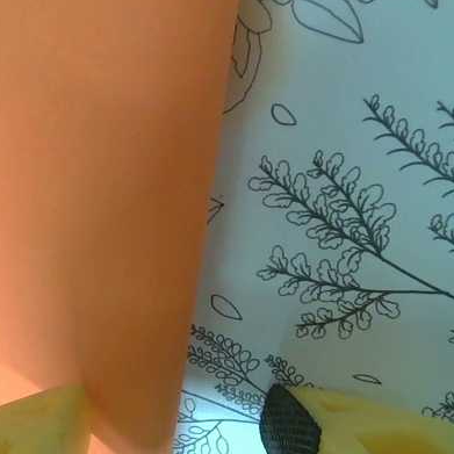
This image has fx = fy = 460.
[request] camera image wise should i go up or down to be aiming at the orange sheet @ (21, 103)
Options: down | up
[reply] up
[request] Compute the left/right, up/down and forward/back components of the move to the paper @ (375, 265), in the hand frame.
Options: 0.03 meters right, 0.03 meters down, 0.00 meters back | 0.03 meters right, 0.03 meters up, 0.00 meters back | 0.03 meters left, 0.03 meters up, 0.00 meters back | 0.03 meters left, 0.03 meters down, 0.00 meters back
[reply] 0.03 meters right, 0.03 meters up, 0.00 meters back
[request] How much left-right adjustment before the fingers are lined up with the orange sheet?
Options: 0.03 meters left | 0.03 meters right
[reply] 0.03 meters left
